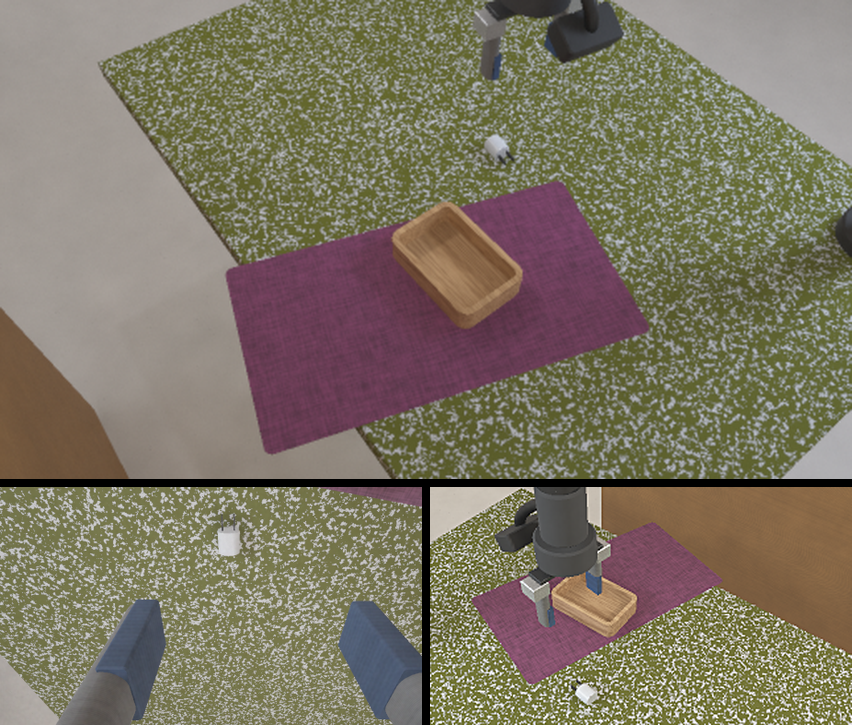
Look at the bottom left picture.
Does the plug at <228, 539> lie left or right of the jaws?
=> Left
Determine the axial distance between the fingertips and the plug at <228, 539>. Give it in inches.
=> About 6.3 inches
